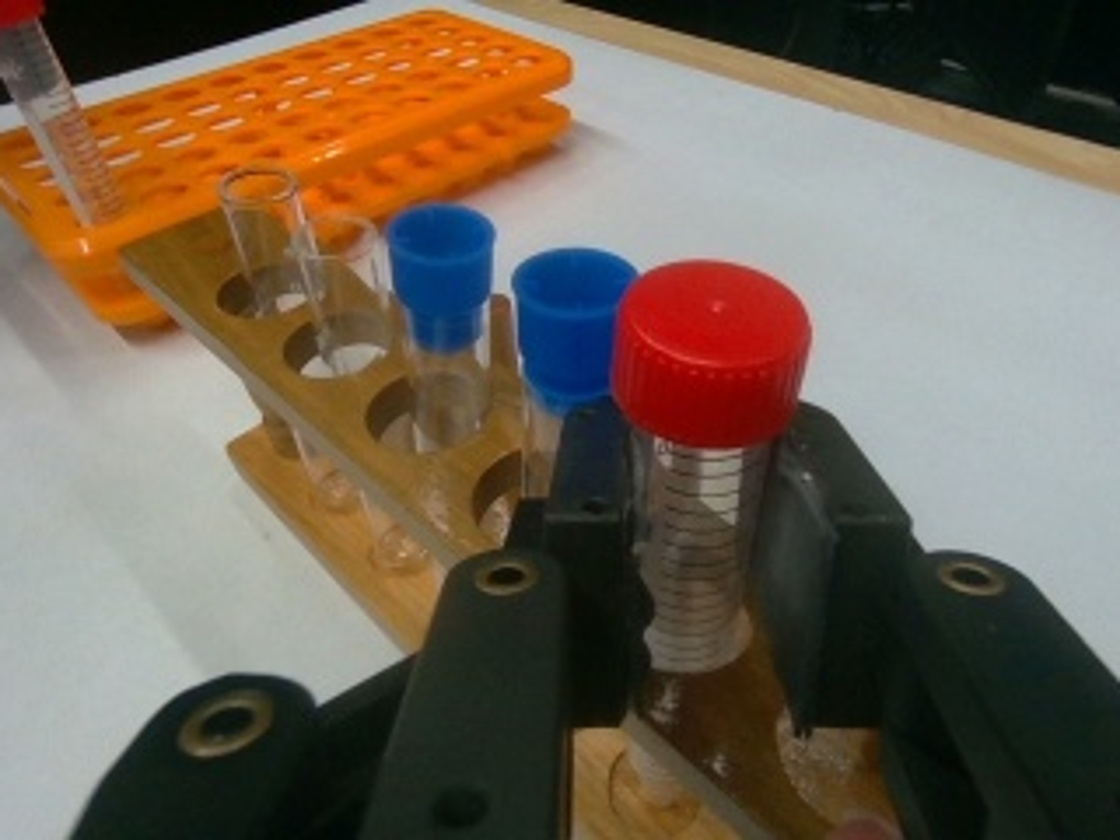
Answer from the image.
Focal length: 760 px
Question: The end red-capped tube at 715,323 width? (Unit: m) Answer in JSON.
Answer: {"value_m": 0.016}

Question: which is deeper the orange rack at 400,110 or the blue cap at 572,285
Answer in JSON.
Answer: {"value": "orange rack"}

